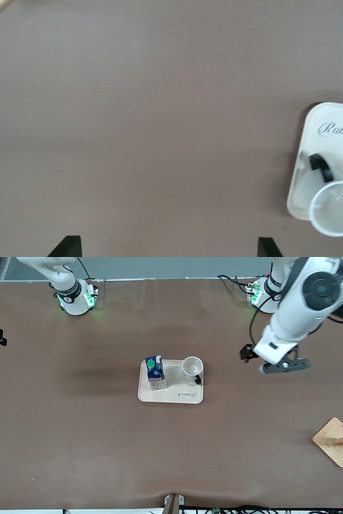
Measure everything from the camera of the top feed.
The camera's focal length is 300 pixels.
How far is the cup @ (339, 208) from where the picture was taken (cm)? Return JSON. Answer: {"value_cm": 51.8}
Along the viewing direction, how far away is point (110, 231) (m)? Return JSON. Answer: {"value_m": 0.597}
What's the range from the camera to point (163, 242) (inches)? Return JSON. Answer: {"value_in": 23.2}
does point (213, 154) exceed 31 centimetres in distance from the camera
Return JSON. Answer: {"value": true}
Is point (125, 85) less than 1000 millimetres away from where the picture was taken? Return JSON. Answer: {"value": true}
